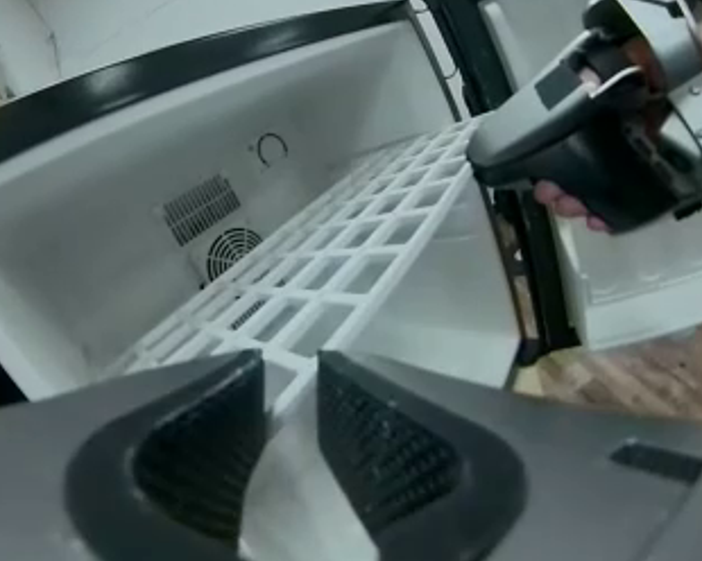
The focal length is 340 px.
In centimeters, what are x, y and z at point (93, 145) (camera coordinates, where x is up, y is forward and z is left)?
(5.0, 10.7, 10.5)

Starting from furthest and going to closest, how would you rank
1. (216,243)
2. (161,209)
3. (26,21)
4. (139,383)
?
(26,21) → (216,243) → (161,209) → (139,383)

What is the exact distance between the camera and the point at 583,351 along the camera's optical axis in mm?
425

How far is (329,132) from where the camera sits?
399 millimetres

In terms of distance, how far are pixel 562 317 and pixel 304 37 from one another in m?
0.428

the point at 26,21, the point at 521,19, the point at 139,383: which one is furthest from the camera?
the point at 26,21

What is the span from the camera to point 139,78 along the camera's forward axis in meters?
0.110

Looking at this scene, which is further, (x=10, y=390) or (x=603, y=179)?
(x=603, y=179)

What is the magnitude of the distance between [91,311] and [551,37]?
0.487m

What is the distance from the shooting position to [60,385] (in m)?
0.124

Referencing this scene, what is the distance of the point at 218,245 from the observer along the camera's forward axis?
351 mm

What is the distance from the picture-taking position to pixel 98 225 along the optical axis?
0.263m

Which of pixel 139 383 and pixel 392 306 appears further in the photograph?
pixel 392 306

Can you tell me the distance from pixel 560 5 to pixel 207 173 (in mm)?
391

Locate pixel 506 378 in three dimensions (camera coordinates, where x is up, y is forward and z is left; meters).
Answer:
(-0.128, 0.435, -0.194)

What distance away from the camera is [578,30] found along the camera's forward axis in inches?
8.98

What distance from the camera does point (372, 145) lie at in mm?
379

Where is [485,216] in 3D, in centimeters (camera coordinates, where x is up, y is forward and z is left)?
(6.6, 37.1, -15.0)

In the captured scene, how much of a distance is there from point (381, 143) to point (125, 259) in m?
0.302

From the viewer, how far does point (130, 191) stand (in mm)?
281

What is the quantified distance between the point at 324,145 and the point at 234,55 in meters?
0.283

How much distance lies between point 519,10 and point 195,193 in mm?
368

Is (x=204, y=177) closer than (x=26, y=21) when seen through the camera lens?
Yes
